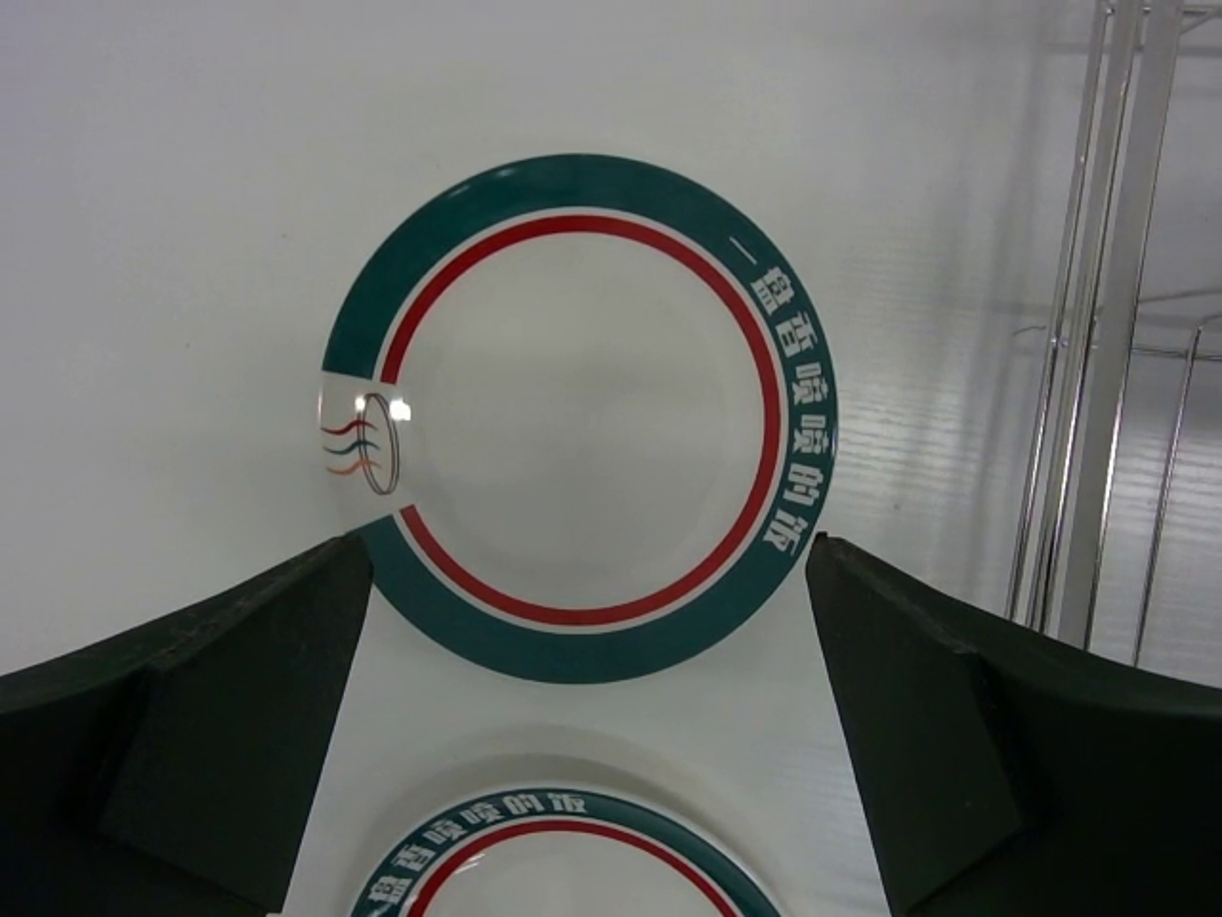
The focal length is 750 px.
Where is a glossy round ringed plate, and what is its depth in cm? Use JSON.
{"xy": [579, 411], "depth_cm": 29.5}
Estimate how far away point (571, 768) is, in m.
0.302
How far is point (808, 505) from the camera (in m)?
0.266
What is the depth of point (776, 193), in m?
0.283
